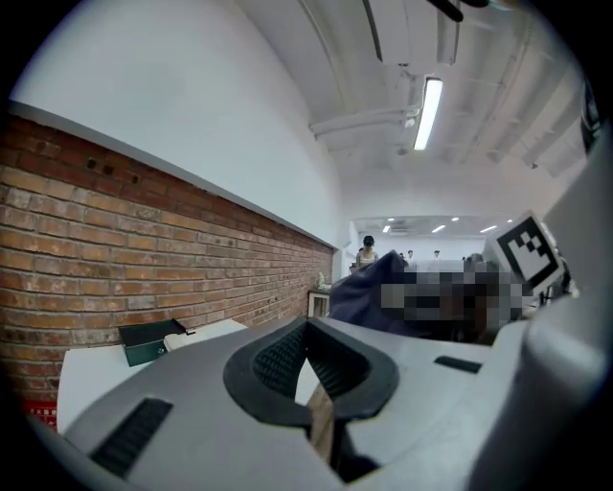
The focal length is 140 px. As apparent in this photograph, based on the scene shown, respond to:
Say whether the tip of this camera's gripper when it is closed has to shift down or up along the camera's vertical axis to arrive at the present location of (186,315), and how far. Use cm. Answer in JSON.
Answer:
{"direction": "down", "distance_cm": 27.8}

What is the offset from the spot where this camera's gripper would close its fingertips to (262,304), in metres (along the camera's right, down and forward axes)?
(-0.338, 0.400, 0.927)

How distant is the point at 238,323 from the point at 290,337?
2.705ft

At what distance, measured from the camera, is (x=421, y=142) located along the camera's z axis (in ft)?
4.990

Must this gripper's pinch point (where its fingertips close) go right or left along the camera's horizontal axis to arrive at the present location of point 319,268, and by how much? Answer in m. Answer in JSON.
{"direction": "right", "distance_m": 0.203}

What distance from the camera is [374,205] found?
2.922 metres

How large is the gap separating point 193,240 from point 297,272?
43.80 inches

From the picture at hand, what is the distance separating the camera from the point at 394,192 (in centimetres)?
276.4

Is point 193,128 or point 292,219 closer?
point 193,128

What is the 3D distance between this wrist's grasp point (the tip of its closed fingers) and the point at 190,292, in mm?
733

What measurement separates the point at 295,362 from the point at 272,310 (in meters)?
1.182

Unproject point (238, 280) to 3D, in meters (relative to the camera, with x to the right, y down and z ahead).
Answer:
(-0.422, 0.219, 0.836)

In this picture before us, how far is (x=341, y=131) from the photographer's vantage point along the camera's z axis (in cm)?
163.2

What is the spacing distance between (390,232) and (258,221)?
5393 mm

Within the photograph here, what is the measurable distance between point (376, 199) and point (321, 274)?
84.94 inches

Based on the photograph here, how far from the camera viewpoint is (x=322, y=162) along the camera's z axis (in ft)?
6.499

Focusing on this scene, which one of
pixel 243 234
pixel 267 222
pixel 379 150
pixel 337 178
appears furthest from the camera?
pixel 337 178

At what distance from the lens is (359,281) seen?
182mm

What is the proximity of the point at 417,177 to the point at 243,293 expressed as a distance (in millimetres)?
3790

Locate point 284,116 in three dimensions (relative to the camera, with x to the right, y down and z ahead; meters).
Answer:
(-0.189, -1.160, 1.039)

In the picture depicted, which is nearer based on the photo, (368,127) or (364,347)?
(364,347)

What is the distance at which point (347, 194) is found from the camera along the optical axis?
125.71 inches

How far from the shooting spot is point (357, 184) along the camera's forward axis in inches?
122.84

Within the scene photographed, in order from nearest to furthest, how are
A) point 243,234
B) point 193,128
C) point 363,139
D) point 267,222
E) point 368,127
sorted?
point 193,128 < point 243,234 < point 267,222 < point 368,127 < point 363,139

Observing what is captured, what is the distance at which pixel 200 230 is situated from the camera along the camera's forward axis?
2.042ft

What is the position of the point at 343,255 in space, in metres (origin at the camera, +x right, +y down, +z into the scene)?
(0.807, 0.222, 3.062)

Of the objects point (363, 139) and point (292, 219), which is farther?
point (363, 139)
